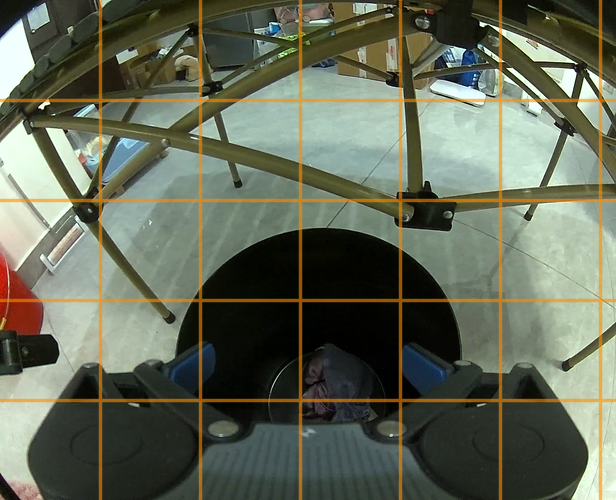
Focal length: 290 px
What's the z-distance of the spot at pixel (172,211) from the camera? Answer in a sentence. I'd estimate 0.719m.
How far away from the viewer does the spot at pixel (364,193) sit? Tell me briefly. Estimated at 0.198m.
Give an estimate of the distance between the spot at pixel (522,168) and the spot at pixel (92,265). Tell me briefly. About 1.401m, straight-line.
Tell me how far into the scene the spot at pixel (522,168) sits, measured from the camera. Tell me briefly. Maybe 0.739m.
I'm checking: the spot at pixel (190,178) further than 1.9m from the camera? no
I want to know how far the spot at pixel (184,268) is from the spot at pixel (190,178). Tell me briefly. Straight line: 0.370m.
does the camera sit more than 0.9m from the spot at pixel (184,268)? no
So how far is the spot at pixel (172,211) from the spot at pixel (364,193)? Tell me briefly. roughly 0.685m
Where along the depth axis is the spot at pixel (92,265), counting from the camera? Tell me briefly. Around 0.637m.
